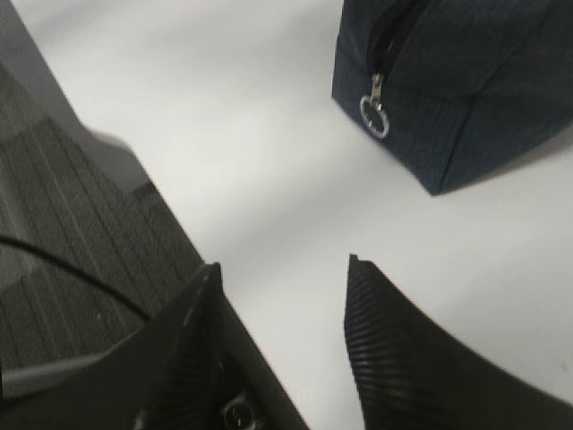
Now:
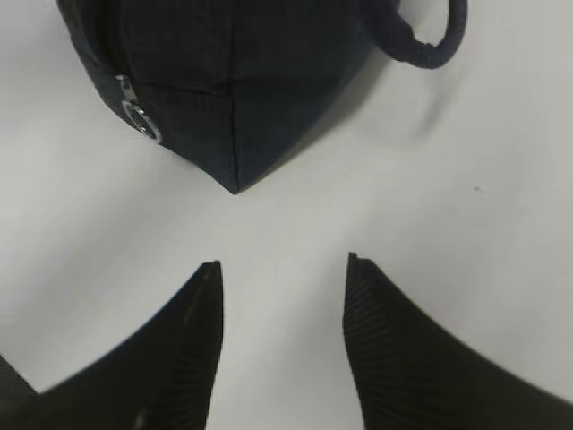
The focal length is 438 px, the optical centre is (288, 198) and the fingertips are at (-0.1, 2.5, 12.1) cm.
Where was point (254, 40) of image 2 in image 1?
[525, 64]
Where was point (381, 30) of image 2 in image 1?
out of view
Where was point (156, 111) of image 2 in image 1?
[392, 109]
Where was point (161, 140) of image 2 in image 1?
[386, 134]
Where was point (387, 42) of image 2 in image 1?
out of view
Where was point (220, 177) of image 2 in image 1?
[425, 178]
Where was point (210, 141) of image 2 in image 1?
[432, 144]
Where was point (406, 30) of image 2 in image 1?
out of view
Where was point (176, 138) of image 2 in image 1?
[397, 136]
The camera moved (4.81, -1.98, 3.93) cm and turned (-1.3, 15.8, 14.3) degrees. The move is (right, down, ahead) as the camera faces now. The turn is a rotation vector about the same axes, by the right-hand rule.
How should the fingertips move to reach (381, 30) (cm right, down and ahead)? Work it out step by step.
Same point in image 1: out of view, so can't triangulate
Depth ≈ 19.3 cm
Right of the camera = (x - centre x) · depth / focal length = (381 - 288) · 19.3 / 438 = 4.1 cm
Down from the camera = (y - centre y) · depth / focal length = (30 - 198) · 19.3 / 438 = -7.4 cm
From the fingertips = (right, down, depth) - fingertips = (4.1, -7.4, 19.3) - (-0.1, 2.5, 12.1) = (4.2, -9.9, 7.2) cm
Between the fingers? no
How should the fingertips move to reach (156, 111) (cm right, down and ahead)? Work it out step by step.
Same point in image 1: (392, 109)
Lens distortion: small
Corrected for the turn = (392, 109) rotated by (1.3, -15.8, -14.3) degrees = (245, 93)
Shift in x = 245 - 156 = 89 px
Pixels from centre = 245 - 288 = -43 px
Depth = (focal length · move right - pixels from centre · move ahead) / shift = (438 · 4.81 - (-43) · 3.93) / 89 = (2106.78 - (-168.99)) / 89 = 2275.77 / 89 = 25.6 cm
Right of the camera = (x - centre x) · depth / focal length = (156 - 288) · 25.6 / 438 = -7.7 cm
Down from the camera = (y - centre y) · depth / focal length = (111 - 198) · 25.6 / 438 = -5.1 cm
From the fingertips = (right, down, depth) - fingertips = (-7.7, -5.1, 25.6) - (-0.1, 2.5, 12.1) = (-7.6, -7.6, 13.5) cm
Between the fingers? no
